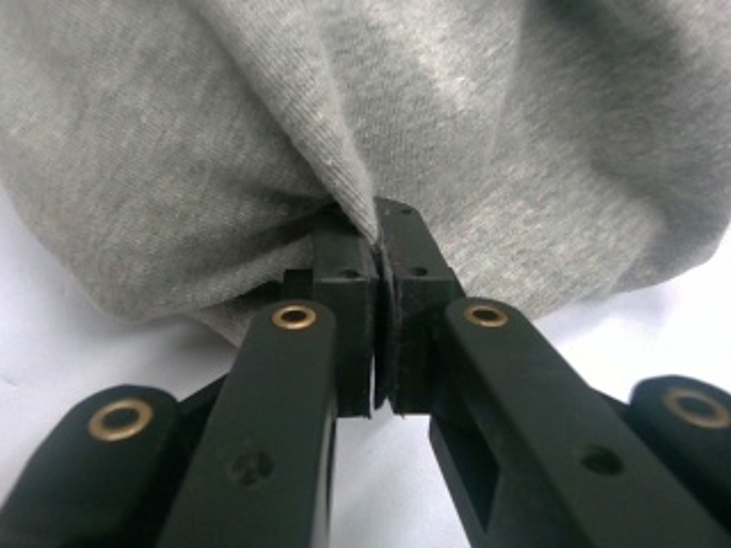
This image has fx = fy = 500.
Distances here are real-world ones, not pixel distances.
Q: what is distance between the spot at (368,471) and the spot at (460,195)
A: The Euclidean distance from the spot at (368,471) to the spot at (460,195) measures 7.8 cm.
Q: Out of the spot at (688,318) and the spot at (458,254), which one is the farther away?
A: Seen from the camera, of the spot at (688,318) and the spot at (458,254) the further one is the spot at (688,318).
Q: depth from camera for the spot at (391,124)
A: The spot at (391,124) appears at a camera distance of 11.3 cm.
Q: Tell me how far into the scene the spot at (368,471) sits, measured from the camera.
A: Looking through the camera, the spot at (368,471) is about 12.7 cm away.
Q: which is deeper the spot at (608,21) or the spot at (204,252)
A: Given the spot at (608,21) and the spot at (204,252), the farther one from the lens is the spot at (608,21).
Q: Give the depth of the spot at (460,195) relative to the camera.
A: The range from the camera to the spot at (460,195) is 14.0 cm.
